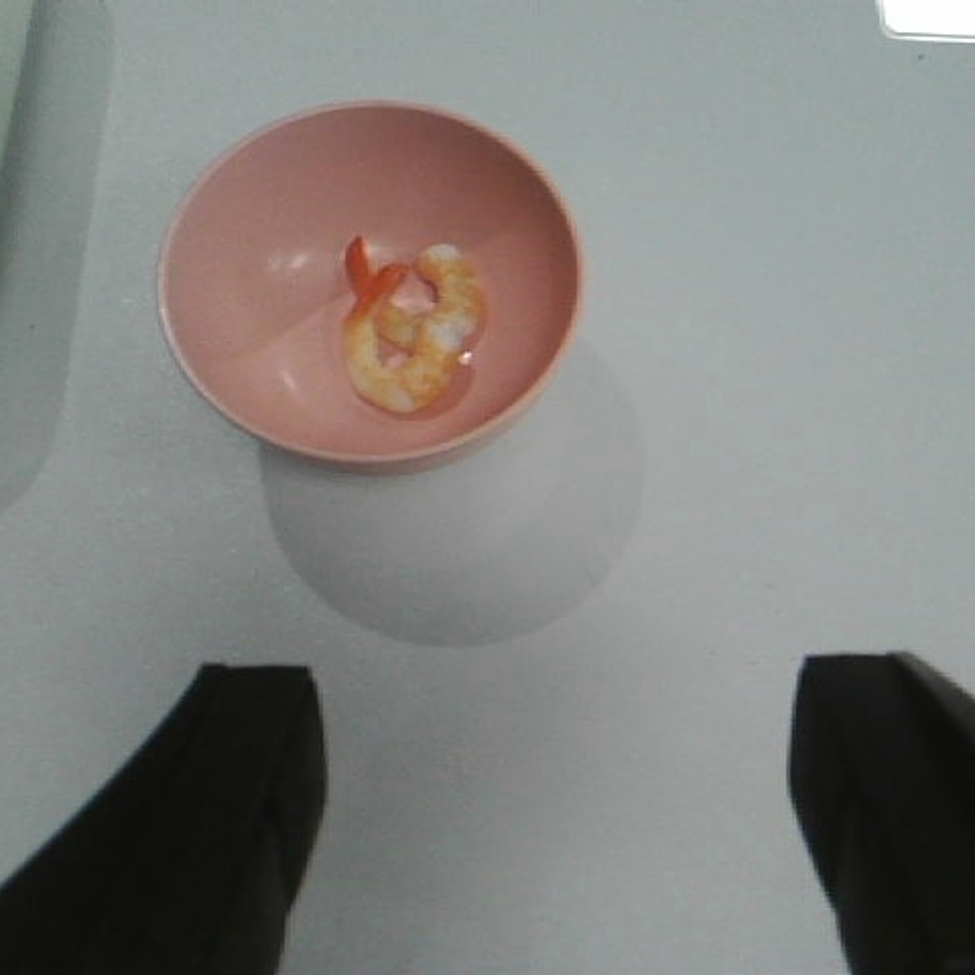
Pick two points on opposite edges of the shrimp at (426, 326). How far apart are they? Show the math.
True span ≈ 4.7 cm
Edge pixels: (346, 325), (476, 328)
Apparent span = √((476 - 346)² + (328 - 325)²) = 130 px
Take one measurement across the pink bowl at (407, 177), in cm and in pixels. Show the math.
True span ≈ 12.7 cm
Edge pixels: (288, 447), (454, 116)
Apparent span = √((454 - 288)² + (447 - 116)²) = 370 px
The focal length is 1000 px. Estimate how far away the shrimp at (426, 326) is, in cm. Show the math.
Distance from the camera = focal length · true span / apparent span = 1000 · 4.7 / 130 = 36.2 cm
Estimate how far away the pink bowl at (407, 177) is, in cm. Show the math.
Distance from the camera = focal length · true span / apparent span = 1000 · 12.7 / 370 = 34.3 cm
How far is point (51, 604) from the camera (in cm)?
33.4
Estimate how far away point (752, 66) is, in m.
0.435
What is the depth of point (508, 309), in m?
0.359
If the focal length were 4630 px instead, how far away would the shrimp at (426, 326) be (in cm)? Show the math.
Distance from the camera = focal length · true span / apparent span = 4630 · 4.7 / 130 = 167.4 cm
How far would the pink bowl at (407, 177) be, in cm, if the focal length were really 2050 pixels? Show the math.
Distance from the camera = focal length · true span / apparent span = 2050 · 12.7 / 370 = 70.4 cm
